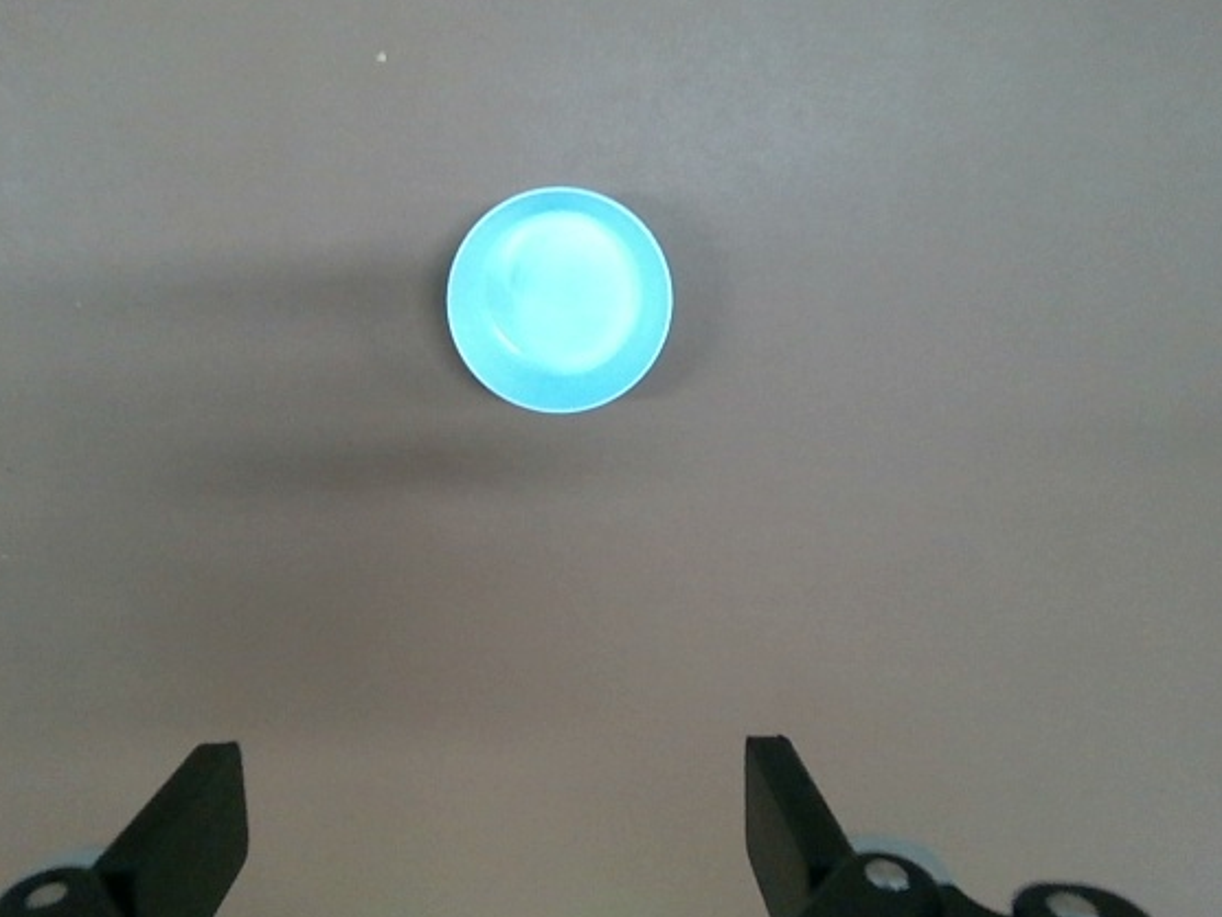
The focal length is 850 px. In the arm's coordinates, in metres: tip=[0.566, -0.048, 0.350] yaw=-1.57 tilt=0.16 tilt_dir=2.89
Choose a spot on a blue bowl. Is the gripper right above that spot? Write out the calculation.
Blue bowl: at (558, 277)
Where the gripper would land: (551, 385)
Error right in the picture ≈ 0.004 m
Error up in the picture ≈ 0.061 m
Picture right, in the arm's axes = (cos(yaw), sin(yaw)) = (cos(-1.57), sin(-1.57)) = (0.001, -1.000)
Picture up, in the arm's axes = (-sin(yaw), cos(yaw)) = (1.000, 0.001)
Move = error right × picture right + error up × picture up = 0.004 × (0.001, -1.000) + 0.061 × (1.000, 0.001) = (0.061, -0.004) m
New position = tip + move = (0.566, -0.048) + (0.061, -0.004) = (0.627, -0.052) m
Distance to move = √(0.061² + (-0.004)²) = 0.061 m
Lined up (within 0.02 m)? 0.061 ≥ 0.02, so no
